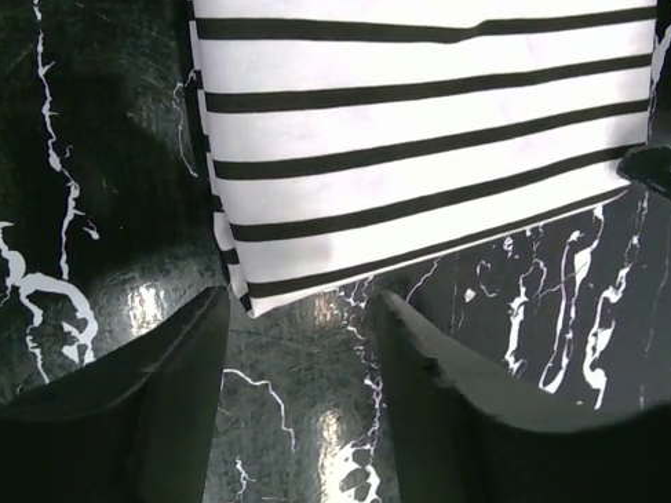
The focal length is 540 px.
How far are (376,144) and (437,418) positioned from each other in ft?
0.339

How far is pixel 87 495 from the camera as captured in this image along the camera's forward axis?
2.35 inches

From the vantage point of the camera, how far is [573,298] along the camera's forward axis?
0.291m

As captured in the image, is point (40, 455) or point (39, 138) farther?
point (39, 138)

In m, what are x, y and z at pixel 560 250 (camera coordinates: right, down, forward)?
(0.111, -0.001, 0.272)

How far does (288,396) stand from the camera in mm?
208

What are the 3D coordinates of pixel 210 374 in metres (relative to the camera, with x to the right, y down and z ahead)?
(-0.028, 0.028, 0.121)

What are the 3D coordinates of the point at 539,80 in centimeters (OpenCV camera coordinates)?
(7.7, -6.5, 20.4)

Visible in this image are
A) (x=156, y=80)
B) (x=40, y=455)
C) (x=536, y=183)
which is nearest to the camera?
(x=40, y=455)

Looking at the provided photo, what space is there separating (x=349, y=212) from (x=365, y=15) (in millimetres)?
58

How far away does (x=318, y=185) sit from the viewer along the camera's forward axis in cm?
16.0

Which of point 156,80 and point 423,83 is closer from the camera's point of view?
point 156,80

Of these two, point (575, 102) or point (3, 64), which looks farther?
point (575, 102)

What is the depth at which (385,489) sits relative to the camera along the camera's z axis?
0.257 m

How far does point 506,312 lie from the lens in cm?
26.4

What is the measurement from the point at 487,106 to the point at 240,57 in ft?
0.313

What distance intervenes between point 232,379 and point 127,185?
0.080m

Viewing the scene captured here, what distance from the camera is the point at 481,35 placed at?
181mm

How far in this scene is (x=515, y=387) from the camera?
0.084 metres

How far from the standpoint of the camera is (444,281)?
0.771 feet

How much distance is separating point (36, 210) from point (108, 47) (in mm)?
48

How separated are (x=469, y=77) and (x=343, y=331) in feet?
0.342

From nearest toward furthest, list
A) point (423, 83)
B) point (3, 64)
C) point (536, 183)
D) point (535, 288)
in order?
1. point (3, 64)
2. point (423, 83)
3. point (536, 183)
4. point (535, 288)
